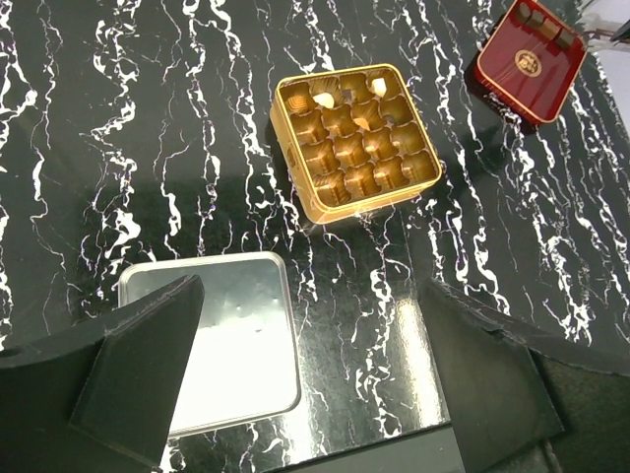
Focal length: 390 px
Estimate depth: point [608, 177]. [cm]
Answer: 67 centimeters
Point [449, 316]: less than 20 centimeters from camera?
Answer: yep
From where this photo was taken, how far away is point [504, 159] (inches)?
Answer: 24 inches
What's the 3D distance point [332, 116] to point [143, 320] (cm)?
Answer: 45 centimeters
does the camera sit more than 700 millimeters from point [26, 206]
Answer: nope
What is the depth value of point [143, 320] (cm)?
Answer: 10 centimeters
